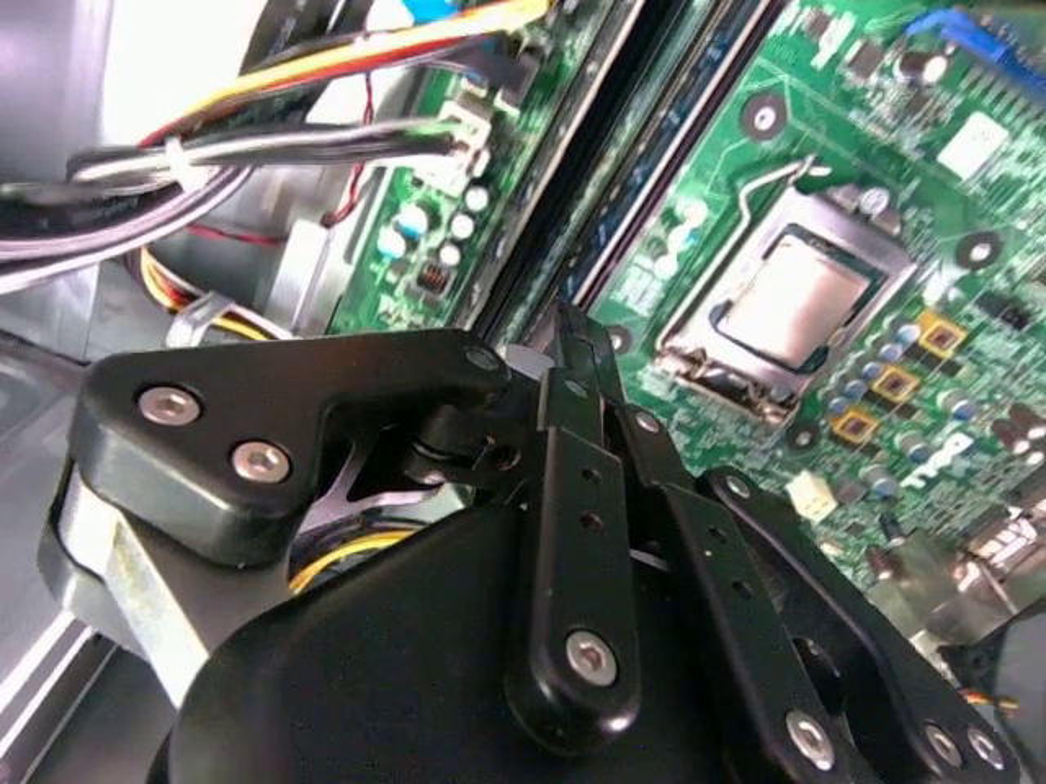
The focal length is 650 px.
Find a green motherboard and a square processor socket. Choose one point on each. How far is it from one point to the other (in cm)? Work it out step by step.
Green motherboard: pixel (822, 306), depth ≈ 18.6 cm
Square processor socket: pixel (790, 327), depth ≈ 19.0 cm
Difference across the image ≈ 1.0 cm
Depth difference = 19.0 - 18.6 = 0.4 cm
Straight-line distance = √(difference across the image² + depth difference²) = √(1.0² + 0.4²) = 1.1 cm
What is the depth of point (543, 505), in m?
0.086
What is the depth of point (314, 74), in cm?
11.8
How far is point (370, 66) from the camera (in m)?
0.119
